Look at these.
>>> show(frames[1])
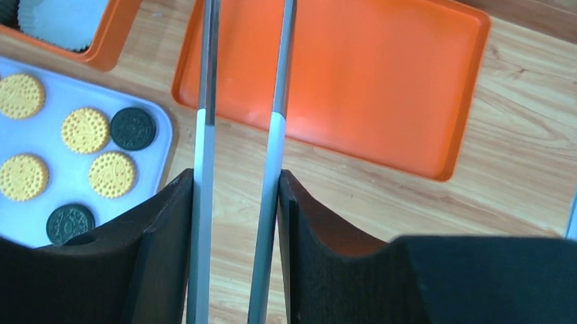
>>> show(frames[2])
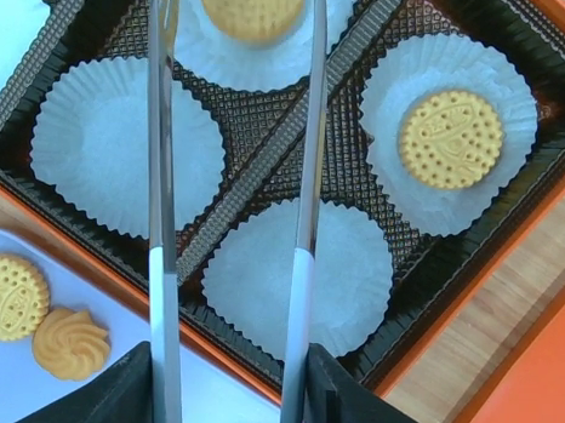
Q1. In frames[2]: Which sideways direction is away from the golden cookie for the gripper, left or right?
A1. Left.

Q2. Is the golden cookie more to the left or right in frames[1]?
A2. Left.

